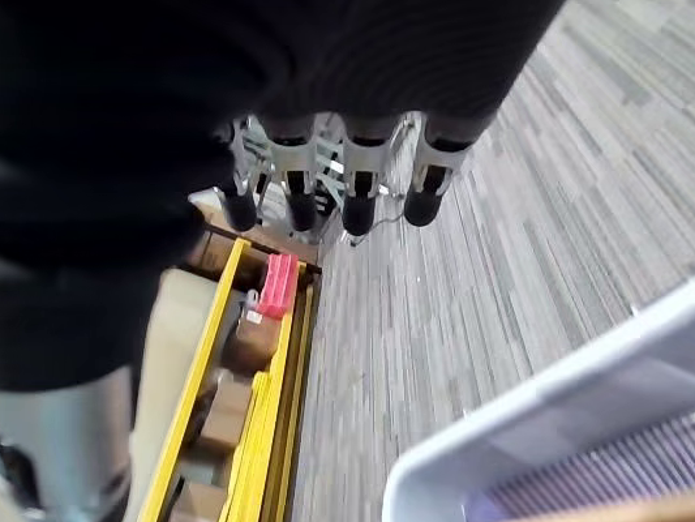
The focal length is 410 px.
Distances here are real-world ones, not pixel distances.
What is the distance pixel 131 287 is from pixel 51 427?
30mm

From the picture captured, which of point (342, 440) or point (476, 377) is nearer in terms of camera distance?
point (476, 377)

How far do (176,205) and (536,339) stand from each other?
40.59 inches

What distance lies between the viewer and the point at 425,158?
13.2 centimetres

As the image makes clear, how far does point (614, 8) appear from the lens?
1144 mm

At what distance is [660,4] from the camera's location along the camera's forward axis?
101.4cm

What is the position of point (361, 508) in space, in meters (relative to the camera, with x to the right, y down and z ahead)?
(0.049, 0.821, 1.314)

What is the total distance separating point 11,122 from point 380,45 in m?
0.06

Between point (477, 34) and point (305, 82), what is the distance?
1.23 inches

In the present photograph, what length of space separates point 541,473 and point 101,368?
383mm

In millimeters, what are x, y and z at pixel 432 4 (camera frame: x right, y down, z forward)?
(13, -41, 71)

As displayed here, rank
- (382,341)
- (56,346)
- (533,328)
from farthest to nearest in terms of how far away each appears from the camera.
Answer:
(382,341), (533,328), (56,346)

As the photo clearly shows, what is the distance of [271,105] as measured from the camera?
3.40 inches

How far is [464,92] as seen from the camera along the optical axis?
0.302 ft

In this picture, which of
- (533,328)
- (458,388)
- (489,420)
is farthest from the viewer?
(458,388)

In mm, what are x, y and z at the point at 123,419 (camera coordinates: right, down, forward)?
(-45, 32, 76)

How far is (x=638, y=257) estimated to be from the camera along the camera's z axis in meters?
0.84

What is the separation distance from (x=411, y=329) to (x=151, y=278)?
4.638 feet

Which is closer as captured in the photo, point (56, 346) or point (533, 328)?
point (56, 346)

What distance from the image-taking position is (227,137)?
7.1 centimetres

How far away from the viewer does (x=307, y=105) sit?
3.65 inches

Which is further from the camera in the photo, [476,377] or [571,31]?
[571,31]

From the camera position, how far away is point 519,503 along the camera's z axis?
0.36 meters
